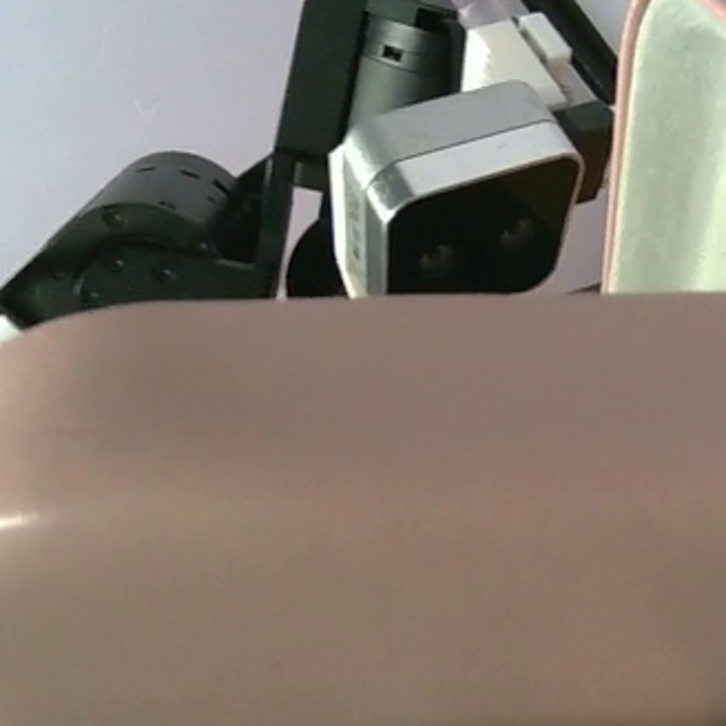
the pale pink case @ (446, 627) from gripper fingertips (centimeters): 5.1
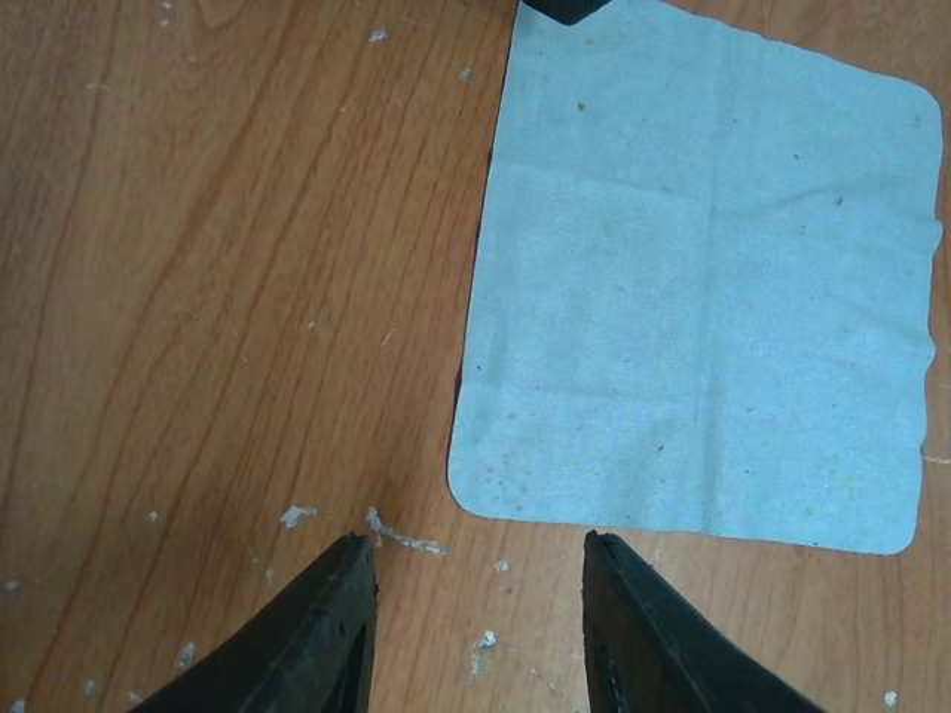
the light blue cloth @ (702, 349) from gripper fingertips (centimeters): 9.0
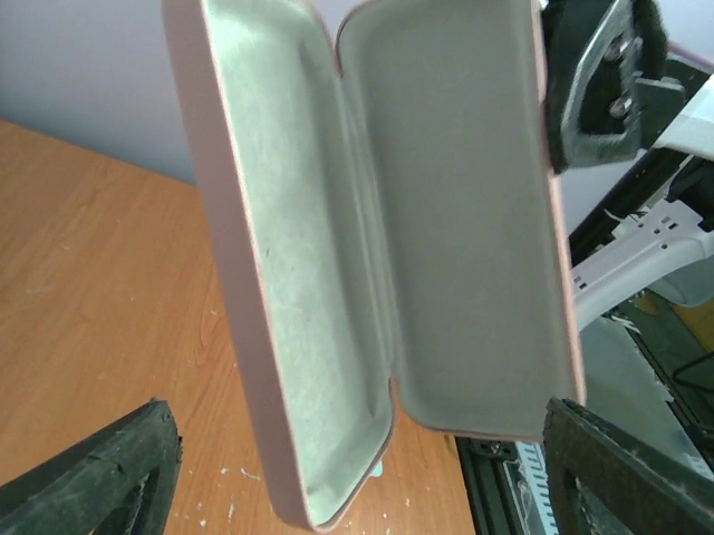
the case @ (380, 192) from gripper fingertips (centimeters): 9.4
